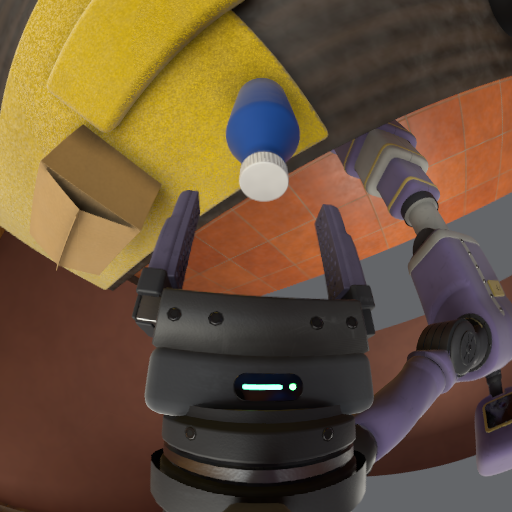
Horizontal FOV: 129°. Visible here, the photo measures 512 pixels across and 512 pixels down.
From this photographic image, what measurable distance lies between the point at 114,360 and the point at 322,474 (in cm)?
256.9

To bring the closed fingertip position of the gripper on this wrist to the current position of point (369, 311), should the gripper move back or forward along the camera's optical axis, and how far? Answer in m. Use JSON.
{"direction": "back", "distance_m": 0.043}

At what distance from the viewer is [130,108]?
29.0 cm

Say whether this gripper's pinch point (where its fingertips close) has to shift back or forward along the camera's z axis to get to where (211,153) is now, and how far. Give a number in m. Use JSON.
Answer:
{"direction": "forward", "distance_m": 0.250}

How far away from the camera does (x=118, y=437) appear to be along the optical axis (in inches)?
57.90

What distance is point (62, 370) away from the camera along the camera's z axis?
137.3 cm

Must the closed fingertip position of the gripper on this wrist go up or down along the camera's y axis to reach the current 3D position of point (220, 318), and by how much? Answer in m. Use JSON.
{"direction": "down", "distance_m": 0.047}

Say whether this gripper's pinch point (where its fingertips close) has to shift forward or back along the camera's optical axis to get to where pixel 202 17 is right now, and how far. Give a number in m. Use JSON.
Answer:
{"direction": "forward", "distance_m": 0.039}

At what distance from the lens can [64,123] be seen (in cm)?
28.0

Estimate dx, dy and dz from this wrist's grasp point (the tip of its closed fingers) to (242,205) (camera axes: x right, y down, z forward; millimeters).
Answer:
(-100, -336, 1487)

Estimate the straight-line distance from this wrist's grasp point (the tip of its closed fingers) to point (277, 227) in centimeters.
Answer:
168.9

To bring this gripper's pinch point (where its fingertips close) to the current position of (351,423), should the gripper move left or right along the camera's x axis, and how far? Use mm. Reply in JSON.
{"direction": "right", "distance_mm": 24}

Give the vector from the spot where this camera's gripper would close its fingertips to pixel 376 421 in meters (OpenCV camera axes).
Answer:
(0.136, 0.218, 0.059)

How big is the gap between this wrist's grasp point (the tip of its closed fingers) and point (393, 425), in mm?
274

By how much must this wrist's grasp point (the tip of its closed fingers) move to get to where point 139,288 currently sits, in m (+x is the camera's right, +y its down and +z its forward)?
(-0.045, 0.040, -0.052)

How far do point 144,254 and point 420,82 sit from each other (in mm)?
796

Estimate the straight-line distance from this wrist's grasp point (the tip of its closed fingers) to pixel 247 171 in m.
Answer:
0.04

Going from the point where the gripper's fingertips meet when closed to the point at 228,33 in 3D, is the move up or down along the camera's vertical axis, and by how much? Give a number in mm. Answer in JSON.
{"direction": "up", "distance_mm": 281}

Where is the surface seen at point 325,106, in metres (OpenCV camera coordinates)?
(0.119, -0.255, 0.318)

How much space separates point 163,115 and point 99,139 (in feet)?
0.47
